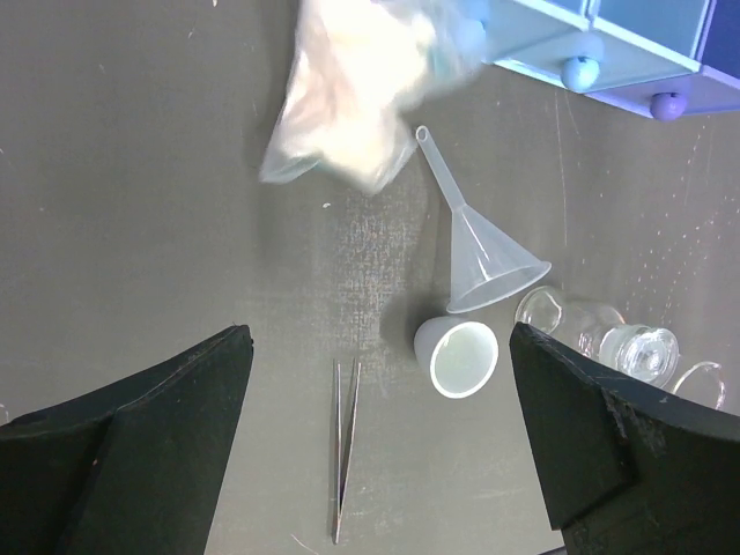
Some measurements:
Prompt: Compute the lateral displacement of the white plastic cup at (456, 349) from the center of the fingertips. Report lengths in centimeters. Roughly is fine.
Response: Right: 5cm

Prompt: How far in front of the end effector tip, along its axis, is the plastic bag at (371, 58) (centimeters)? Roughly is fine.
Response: 12cm

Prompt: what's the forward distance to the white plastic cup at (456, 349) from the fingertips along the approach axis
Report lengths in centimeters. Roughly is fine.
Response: 6cm

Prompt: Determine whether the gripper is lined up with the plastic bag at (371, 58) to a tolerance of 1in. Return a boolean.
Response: False

